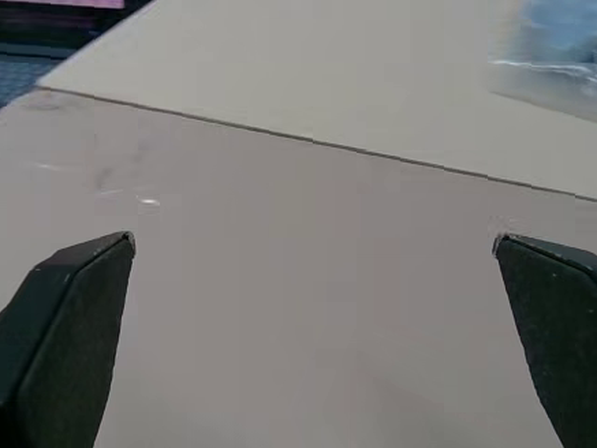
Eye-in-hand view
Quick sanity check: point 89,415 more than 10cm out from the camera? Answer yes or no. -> no
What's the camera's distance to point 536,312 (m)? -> 0.090m
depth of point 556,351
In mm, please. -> 85mm
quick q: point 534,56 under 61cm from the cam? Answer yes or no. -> yes
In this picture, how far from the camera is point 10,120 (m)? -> 0.292m
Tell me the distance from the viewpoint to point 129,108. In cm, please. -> 30.8cm
